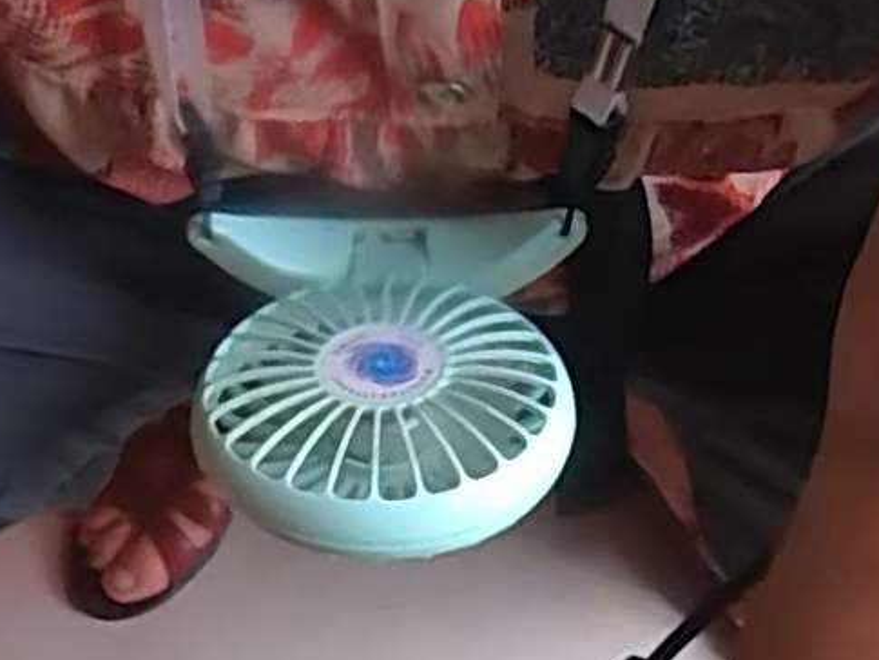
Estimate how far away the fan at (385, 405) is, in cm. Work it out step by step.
Opposite edges: (193, 393), (575, 393)
Actual span ≈ 8.7 cm
Apparent span = 575 - 193 = 382 px
Focal length ≈ 1060 px
Distance = focal length · actual span / apparent span = 1060 · 8.7 / 382 = 24.1 cm
